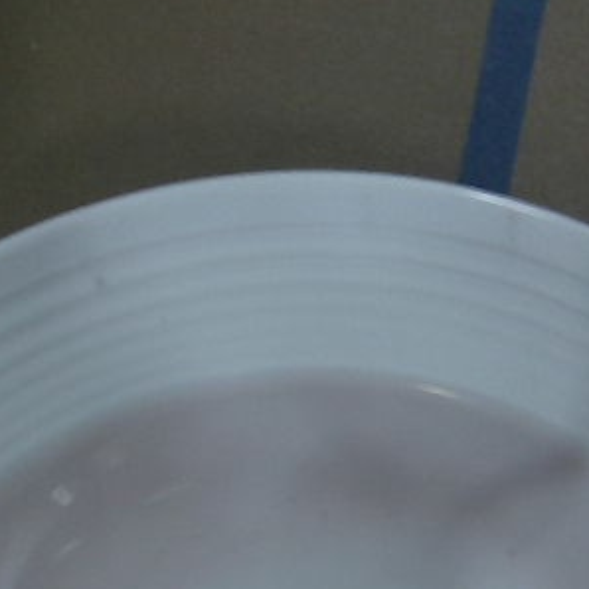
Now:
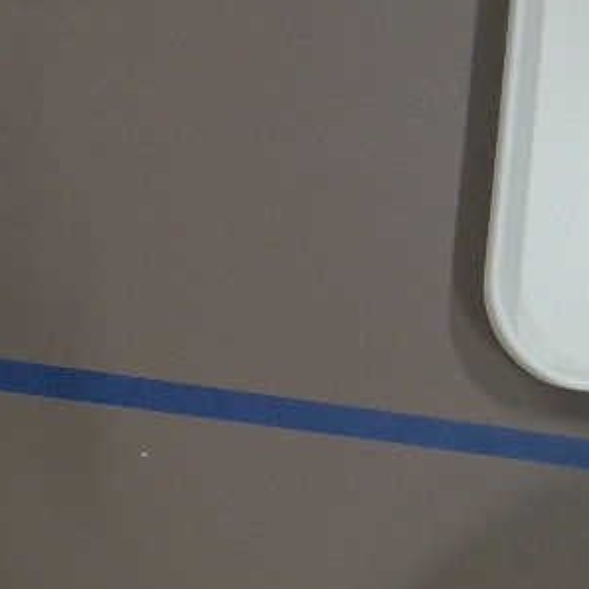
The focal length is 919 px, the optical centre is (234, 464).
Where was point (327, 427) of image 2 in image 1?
out of view
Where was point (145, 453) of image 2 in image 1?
out of view
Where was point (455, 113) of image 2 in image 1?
out of view
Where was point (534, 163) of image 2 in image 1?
out of view
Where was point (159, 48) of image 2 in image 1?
out of view
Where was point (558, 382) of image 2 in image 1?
out of view
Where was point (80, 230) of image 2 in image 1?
out of view
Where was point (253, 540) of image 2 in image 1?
out of view
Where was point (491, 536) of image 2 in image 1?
out of view
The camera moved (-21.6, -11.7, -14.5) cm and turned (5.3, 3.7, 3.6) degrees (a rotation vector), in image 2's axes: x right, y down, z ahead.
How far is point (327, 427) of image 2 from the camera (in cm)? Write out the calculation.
In image 1: out of view, so can't triangulate
Estimated depth ≈ 29.6 cm
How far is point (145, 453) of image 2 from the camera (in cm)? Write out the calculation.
In image 1: out of view, so can't triangulate
Estimated depth ≈ 28.9 cm
